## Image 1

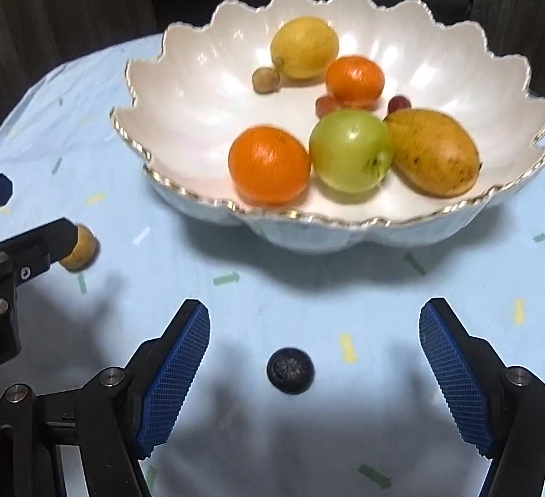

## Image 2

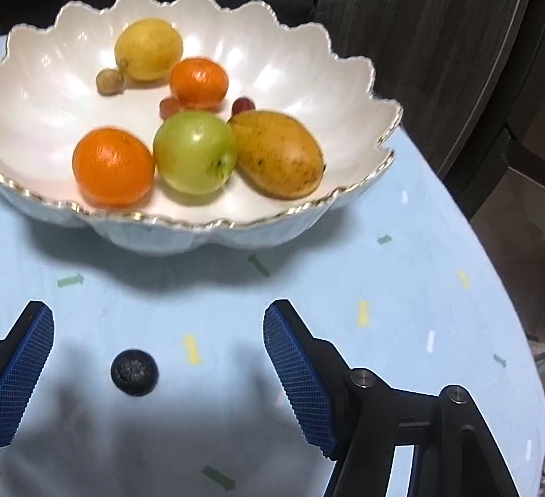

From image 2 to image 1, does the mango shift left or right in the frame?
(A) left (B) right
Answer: (B) right
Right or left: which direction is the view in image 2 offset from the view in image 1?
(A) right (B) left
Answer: (A) right
